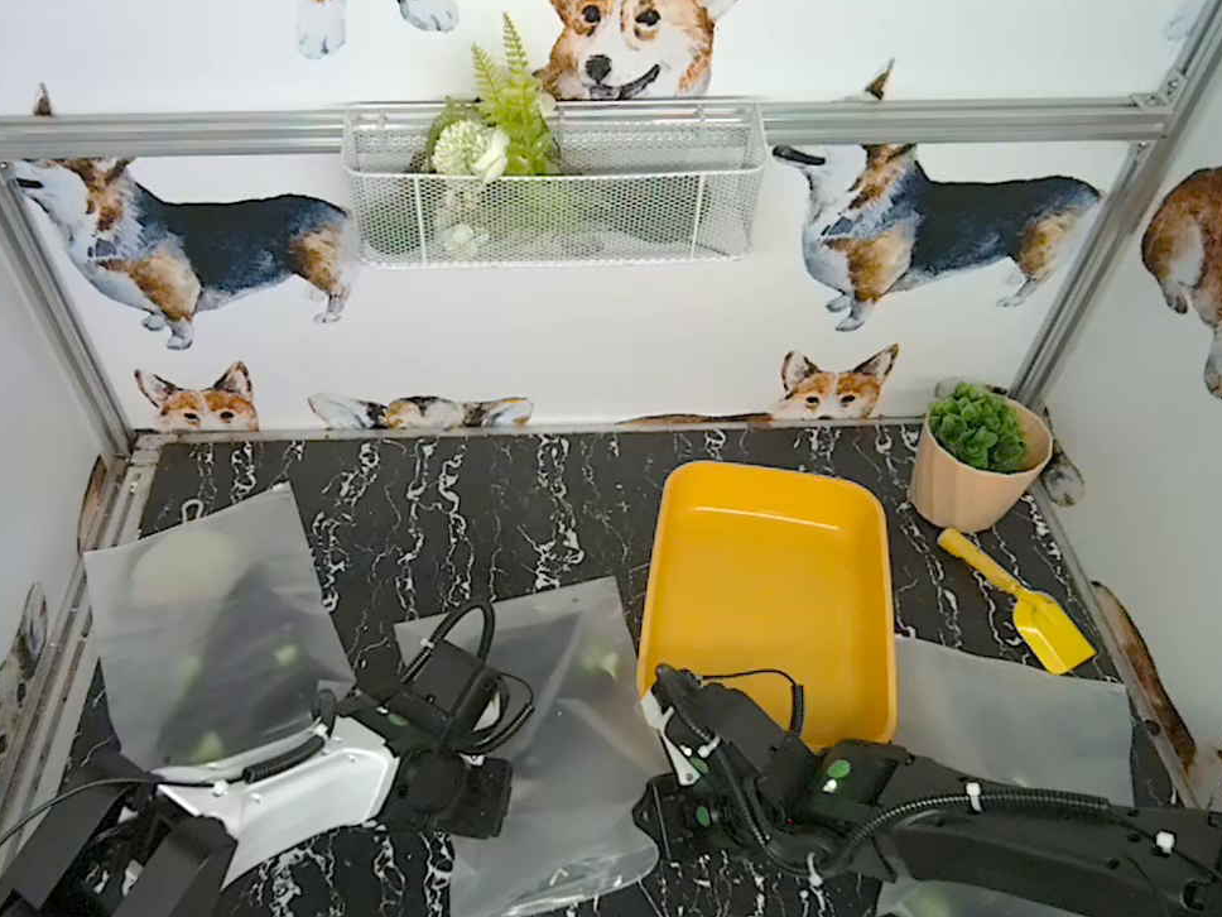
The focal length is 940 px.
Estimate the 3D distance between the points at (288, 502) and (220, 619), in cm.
17.4
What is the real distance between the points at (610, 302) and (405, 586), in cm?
41.6
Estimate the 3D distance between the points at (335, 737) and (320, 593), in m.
0.458
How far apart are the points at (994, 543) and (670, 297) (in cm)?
48.2
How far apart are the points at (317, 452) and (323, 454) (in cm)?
0.8
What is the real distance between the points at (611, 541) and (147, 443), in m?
0.642
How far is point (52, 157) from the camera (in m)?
0.972
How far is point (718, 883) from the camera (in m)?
0.871
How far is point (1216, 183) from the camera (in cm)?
92.6
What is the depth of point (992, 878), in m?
0.544
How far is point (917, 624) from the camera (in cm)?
104.6
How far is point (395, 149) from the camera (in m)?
0.938
